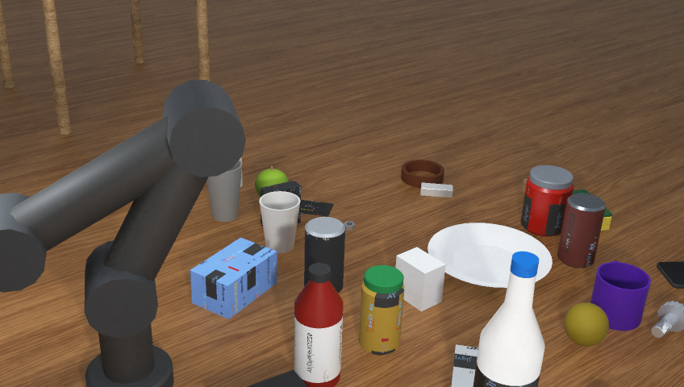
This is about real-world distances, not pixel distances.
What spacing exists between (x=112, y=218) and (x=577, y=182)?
980 millimetres

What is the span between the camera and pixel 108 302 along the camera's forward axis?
1.02 meters

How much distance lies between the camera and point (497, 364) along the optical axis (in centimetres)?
94.2

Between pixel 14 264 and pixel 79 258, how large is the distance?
44.9cm

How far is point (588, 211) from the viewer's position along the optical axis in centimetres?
140.7

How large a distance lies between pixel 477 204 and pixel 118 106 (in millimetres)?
976

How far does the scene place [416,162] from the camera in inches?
70.50

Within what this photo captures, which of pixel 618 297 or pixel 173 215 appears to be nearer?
pixel 173 215

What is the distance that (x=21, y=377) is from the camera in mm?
1155

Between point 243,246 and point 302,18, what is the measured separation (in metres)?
1.68

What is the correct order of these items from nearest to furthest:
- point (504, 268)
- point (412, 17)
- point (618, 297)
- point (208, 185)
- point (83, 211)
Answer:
point (83, 211)
point (618, 297)
point (504, 268)
point (208, 185)
point (412, 17)

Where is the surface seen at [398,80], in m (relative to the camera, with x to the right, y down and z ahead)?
(0.163, -0.325, 2.334)

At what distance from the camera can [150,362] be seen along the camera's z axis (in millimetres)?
1114

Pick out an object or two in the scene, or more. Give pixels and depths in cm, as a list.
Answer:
- bolt [669, 318]: 127.7 cm
- can [581, 230]: 142.6 cm

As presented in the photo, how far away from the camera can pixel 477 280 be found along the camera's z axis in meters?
1.40

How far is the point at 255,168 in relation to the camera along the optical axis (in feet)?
5.87

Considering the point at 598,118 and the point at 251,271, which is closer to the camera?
the point at 251,271

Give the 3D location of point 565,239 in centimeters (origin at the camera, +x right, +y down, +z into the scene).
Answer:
(39.9, 8.1, 145.3)
